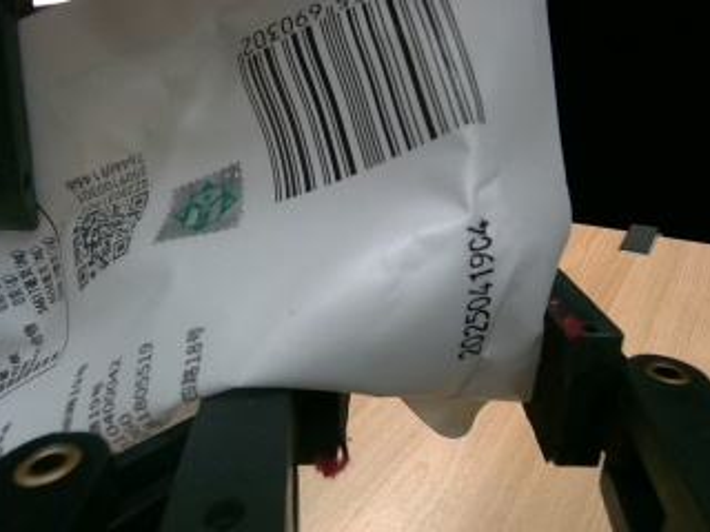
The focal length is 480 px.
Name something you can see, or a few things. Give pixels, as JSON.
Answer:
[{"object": "white pouch", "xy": [333, 222]}]

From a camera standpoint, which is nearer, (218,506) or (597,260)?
(218,506)

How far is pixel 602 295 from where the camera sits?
0.306 metres

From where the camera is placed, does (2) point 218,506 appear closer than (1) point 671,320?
Yes

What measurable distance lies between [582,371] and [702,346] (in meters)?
0.244

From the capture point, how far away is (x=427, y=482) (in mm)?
212

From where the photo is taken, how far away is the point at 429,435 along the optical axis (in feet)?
0.766

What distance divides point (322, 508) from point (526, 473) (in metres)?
0.091

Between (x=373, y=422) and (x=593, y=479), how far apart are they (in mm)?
104

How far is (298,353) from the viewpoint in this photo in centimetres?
6.4

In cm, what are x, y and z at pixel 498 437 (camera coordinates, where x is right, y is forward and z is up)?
(6.9, 22.6, -8.2)

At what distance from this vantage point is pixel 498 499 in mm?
199

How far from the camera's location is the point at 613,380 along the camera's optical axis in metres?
0.070

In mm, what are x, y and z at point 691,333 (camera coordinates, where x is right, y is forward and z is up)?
(192, 262, -39)

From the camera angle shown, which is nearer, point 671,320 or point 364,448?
point 364,448

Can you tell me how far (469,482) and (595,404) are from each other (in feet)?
0.513

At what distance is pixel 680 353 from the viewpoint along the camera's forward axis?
251mm

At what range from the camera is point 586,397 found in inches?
2.78
